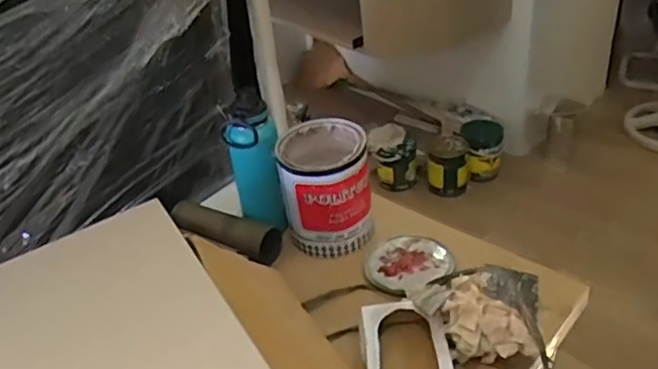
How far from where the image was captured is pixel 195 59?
44.78 inches

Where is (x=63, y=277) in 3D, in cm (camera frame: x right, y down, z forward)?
(-36.8, 12.9, 84.1)

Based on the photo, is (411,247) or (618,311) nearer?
(411,247)

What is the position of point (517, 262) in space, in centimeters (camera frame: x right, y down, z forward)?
(35.4, 14.7, 114.2)

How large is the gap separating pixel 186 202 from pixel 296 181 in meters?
0.307

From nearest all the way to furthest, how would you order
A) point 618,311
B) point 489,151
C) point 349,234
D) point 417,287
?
1. point 417,287
2. point 349,234
3. point 618,311
4. point 489,151

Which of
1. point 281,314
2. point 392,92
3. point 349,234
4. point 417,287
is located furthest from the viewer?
point 392,92

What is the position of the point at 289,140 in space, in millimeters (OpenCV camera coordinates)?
(-74, -81, 1127)

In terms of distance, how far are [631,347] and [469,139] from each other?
3.088ft

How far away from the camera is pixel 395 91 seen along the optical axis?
291.5 cm

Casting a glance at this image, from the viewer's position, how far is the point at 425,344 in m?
0.904

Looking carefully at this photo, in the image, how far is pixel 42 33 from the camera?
90.4cm

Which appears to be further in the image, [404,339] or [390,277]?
[390,277]

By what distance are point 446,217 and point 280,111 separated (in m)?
1.334

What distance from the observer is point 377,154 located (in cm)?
235.9

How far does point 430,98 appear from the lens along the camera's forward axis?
111.42 inches

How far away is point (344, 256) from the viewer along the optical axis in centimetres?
108.6

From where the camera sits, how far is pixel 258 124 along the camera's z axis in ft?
3.382

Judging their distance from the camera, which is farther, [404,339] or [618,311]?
[618,311]

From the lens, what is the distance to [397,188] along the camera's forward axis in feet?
7.934

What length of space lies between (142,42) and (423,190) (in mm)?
1619

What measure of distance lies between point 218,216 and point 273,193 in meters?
0.131

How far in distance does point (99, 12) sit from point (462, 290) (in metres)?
0.697
